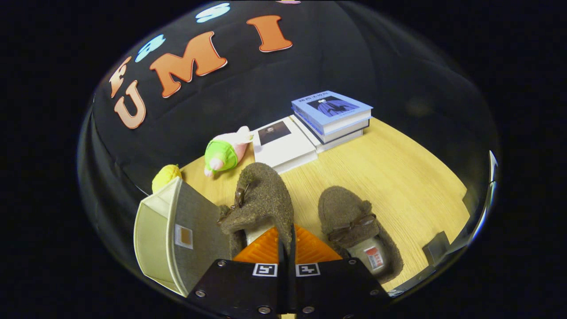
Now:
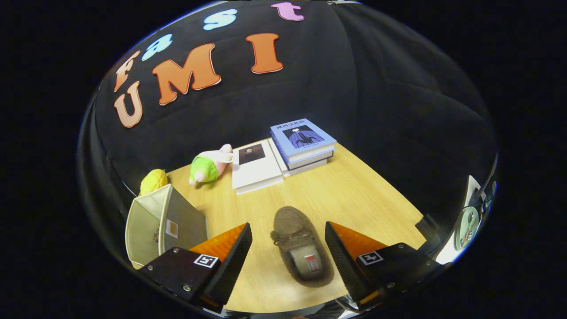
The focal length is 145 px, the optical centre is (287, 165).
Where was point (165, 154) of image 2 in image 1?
[177, 149]
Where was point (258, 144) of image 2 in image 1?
[279, 122]
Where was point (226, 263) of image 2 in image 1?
on the gripper
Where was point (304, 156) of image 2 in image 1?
[340, 125]
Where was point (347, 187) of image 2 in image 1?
[392, 159]
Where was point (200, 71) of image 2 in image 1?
[202, 57]
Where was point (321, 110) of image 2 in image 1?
[340, 85]
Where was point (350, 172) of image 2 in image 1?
[390, 144]
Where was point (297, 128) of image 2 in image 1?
[322, 99]
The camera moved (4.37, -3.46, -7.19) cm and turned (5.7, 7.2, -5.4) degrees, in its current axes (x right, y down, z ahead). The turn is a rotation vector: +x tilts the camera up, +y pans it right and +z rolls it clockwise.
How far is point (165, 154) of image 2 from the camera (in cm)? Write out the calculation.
In image 1: (177, 149)
Lens distortion: too large to triangulate
Estimated depth ≈ 63.8 cm
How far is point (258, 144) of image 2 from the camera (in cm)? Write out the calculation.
In image 1: (279, 122)
Lens distortion: too large to triangulate
Estimated depth ≈ 61.8 cm
